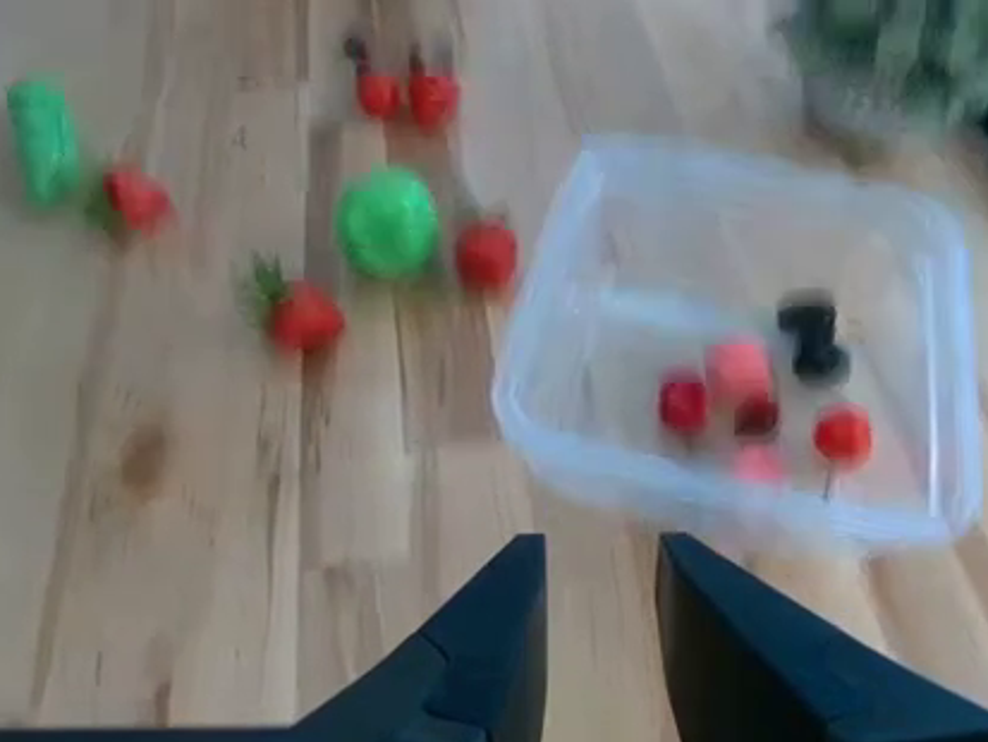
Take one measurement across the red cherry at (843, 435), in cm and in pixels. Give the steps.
Real size: about 2.6 cm
Opposite edges: (843, 405), (843, 465)
Apparent size = 465 - 405 = 60 px
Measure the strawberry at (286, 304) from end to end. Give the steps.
Real size: about 4.5 cm
Opposite edges: (254, 272), (327, 345)
Apparent size = sqrt((327 - 254)^2 + (345 - 272)^2) = 103 px
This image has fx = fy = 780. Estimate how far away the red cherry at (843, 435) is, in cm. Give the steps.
Depth = focal length * real size / apparent size = 780 * 2.6 / 60 = 33.8 cm
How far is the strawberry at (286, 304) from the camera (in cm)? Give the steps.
Depth = focal length * real size / apparent size = 780 * 4.5 / 103 = 34.1 cm
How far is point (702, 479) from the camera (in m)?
0.272
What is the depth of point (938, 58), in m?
0.364
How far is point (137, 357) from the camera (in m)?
0.354
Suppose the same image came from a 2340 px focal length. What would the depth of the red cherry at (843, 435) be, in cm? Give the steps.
Depth = focal length * real size / apparent size = 2340 * 2.6 / 60 = 101.4 cm
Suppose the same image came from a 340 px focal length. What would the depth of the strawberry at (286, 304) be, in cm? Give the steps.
Depth = focal length * real size / apparent size = 340 * 4.5 / 103 = 14.9 cm
